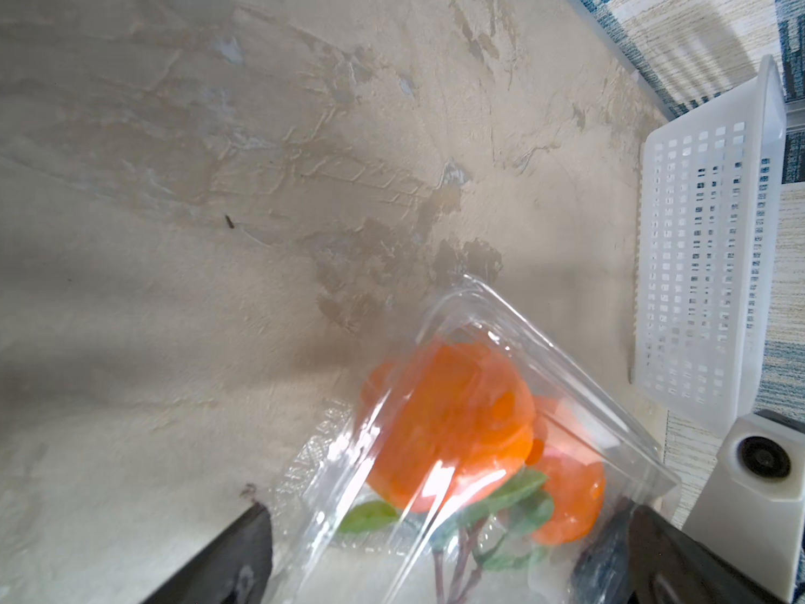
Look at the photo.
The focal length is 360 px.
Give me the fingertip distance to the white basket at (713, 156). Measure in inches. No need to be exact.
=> Around 15 in
